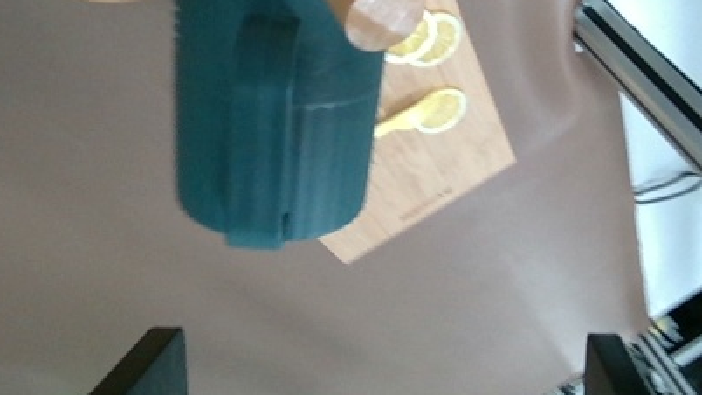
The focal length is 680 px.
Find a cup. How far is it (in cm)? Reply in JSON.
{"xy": [275, 90], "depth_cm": 20.0}
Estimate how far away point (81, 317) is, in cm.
67.1
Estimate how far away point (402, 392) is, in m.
1.217
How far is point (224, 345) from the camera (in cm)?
83.1
